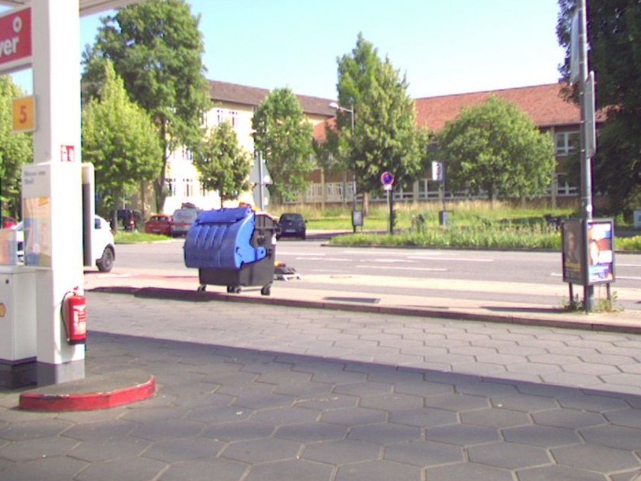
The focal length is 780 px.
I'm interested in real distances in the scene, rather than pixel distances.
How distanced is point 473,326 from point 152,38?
66796 mm

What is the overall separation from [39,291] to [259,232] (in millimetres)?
6702

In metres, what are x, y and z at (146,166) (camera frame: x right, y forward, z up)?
(-8.76, 39.42, 3.65)

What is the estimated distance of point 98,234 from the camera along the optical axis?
263 inches

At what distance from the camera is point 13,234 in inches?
281

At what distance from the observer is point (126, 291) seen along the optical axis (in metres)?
14.5

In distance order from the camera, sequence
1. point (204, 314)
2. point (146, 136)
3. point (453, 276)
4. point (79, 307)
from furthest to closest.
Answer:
point (146, 136) → point (453, 276) → point (204, 314) → point (79, 307)

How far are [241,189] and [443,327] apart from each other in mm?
37658

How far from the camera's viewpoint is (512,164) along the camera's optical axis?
187 feet

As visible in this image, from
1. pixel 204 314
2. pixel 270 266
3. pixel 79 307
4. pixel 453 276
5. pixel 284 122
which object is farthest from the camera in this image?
pixel 284 122

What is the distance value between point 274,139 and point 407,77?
32400 millimetres

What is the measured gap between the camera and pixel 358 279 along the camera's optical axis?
1950 centimetres

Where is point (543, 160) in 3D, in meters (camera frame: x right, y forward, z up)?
(16.39, 57.64, 5.69)

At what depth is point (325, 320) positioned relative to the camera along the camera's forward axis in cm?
1077

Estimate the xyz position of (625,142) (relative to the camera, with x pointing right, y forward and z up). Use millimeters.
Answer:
(17503, 44923, 5444)

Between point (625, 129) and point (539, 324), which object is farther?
point (625, 129)

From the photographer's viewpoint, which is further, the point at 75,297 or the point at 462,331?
the point at 462,331

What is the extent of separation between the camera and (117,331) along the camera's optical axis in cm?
1038

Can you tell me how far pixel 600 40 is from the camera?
36.7m

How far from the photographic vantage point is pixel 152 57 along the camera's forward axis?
6534 cm

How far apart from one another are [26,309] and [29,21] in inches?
96.5

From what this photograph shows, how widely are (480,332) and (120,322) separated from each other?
16.7 ft

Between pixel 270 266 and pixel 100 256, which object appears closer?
pixel 100 256
